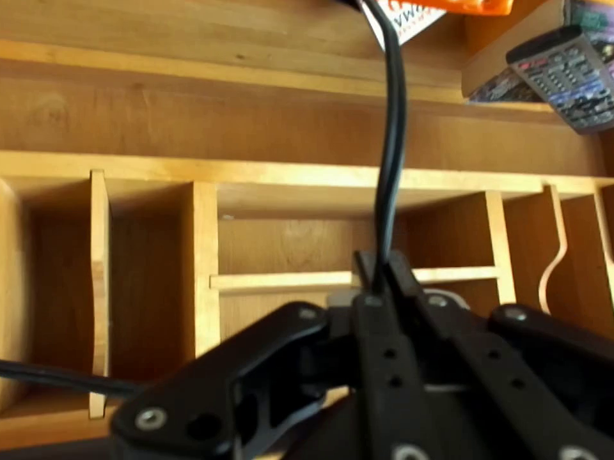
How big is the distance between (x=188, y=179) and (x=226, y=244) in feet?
0.47

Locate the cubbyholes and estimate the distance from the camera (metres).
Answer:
(206, 256), 0.343 metres

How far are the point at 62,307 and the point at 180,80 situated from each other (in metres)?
0.25

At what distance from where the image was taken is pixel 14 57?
41.3 centimetres

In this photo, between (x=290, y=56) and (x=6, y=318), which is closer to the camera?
(x=6, y=318)

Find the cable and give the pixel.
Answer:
[393,133]

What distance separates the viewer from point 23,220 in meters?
0.37

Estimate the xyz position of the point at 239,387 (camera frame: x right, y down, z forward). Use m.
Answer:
(-0.014, 0.032, 0.095)

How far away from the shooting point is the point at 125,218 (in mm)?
440

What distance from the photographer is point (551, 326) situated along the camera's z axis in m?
0.12

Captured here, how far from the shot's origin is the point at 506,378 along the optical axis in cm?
9.1

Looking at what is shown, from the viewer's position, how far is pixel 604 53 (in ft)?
1.17

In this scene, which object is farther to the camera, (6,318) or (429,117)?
(429,117)

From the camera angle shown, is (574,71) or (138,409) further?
(574,71)

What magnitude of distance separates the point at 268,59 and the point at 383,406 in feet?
1.46

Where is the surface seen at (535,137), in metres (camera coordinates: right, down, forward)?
(0.305, -0.124, 0.641)

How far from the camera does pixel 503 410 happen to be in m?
0.08

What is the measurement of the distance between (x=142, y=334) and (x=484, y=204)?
344mm

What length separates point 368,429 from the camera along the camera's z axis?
76mm
